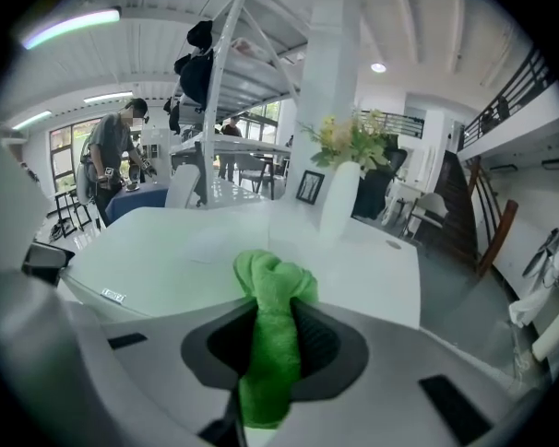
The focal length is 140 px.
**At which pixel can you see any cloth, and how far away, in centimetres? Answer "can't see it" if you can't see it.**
<271, 304>, 8.6 centimetres

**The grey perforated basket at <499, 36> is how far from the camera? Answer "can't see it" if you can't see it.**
can't see it

